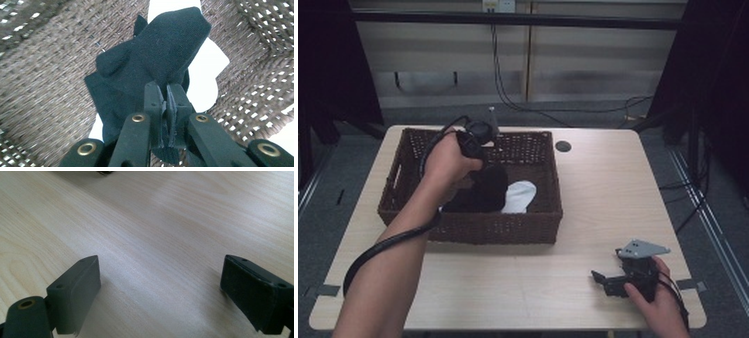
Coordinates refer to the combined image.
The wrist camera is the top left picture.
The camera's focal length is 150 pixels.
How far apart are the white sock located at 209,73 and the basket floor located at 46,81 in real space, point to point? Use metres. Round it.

0.23 m

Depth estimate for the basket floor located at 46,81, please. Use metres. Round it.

0.22 m

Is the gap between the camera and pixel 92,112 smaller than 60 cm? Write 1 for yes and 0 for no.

1

